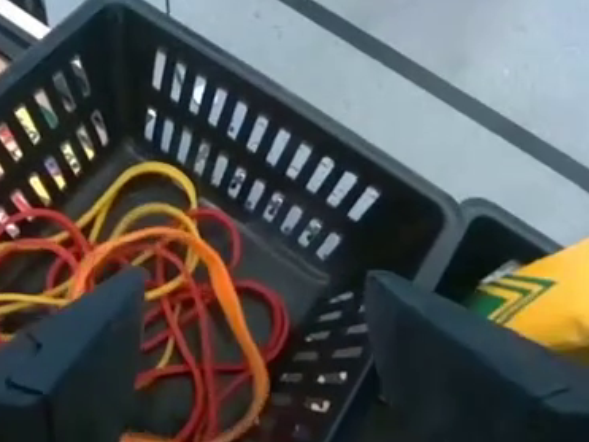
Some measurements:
Q: How much further away from here is the spot at pixel x=437, y=61 than the spot at pixel x=426, y=197?
[A] 55.5 in
[B] 102.6 in
[C] 30.0 in
A: A
Q: I want to know how far the spot at pixel x=51, y=344 is from the camera.
[A] 1.6 in
[B] 2.6 in
A: B
Q: Estimate the distance between the camera and the spot at pixel x=100, y=10.
[A] 0.6 in
[B] 2.6 in
[C] 5.1 in
[D] 1.3 in
A: C
Q: How much farther from the viewer is the spot at pixel x=551, y=11 than the spot at pixel x=142, y=8?
[A] 30.9 in
[B] 62.8 in
A: B
